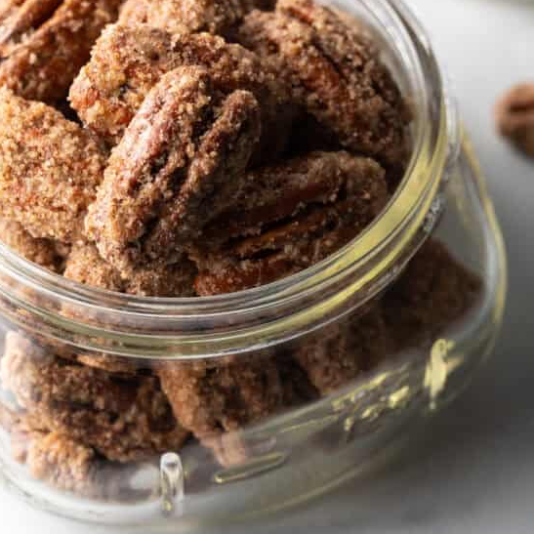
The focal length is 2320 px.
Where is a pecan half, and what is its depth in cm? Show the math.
Pixel: (160, 56)
Edge pixels: (80, 70), (290, 94)
Size in the image = √((290 - 80)² + (94 - 70)²) = 211 px
True size ≈ 3.1 cm
Depth = focal length · true size / size in the image = 2320 · 3.1 / 211 = 34.1 cm
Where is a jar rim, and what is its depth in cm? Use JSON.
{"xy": [220, 309], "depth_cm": 34.1}
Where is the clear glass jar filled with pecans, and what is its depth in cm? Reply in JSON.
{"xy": [177, 220], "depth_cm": 33.3}
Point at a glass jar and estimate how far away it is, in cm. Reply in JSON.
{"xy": [193, 340], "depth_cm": 34.4}
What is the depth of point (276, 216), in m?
0.344
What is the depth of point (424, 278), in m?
0.376
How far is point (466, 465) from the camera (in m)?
0.397
